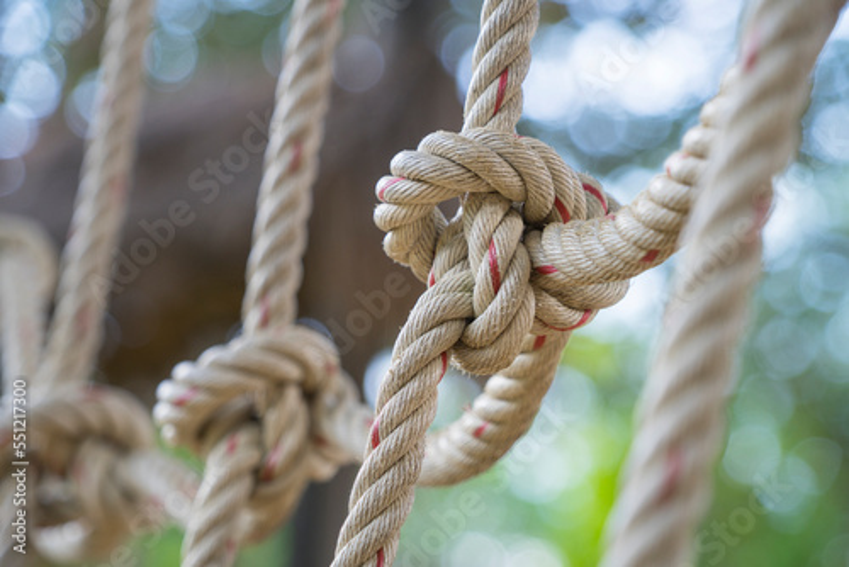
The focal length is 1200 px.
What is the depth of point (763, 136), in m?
0.296
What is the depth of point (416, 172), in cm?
42.4
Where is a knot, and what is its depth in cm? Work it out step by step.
Position in the image: (494, 236)
Endpoints: (423, 140), (564, 331)
Apparent size = √((564 − 423)² + (331 − 140)²) = 237 px
Actual size ≈ 8.5 cm
Distance from the camera = focal length × actual size ÷ apparent size = 1200 × 8.5 ÷ 237 = 43.0 cm
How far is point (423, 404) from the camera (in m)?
0.413
